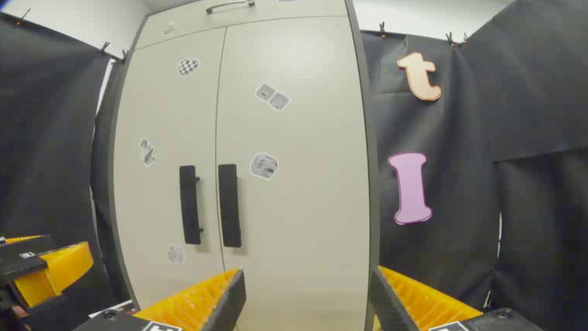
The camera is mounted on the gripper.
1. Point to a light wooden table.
no light wooden table in view
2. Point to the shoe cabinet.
(242, 180)
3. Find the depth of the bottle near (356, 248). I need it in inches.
no bottle in this image
